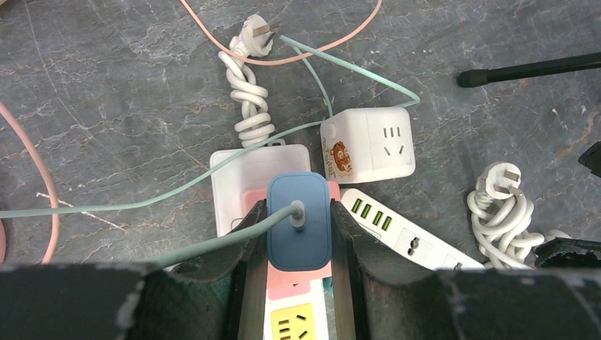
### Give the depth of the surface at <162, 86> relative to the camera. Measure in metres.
roughly 0.253 m

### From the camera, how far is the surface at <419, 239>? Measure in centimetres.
roughly 26.9 cm

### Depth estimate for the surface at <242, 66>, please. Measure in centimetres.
roughly 25.2 cm

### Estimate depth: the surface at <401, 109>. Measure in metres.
roughly 0.246 m

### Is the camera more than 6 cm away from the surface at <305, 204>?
yes

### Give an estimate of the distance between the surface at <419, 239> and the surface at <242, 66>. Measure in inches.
roughly 8.3 in

